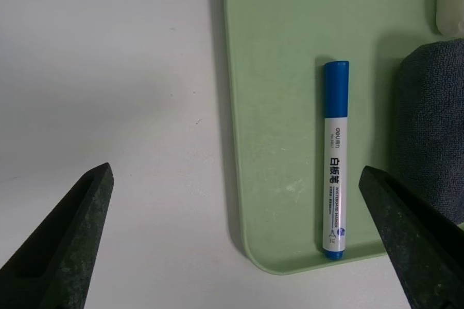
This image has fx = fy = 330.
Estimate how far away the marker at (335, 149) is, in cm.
23.8
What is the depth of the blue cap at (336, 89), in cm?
21.8
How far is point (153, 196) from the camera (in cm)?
23.0
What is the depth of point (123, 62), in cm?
21.0
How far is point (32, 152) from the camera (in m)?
0.209
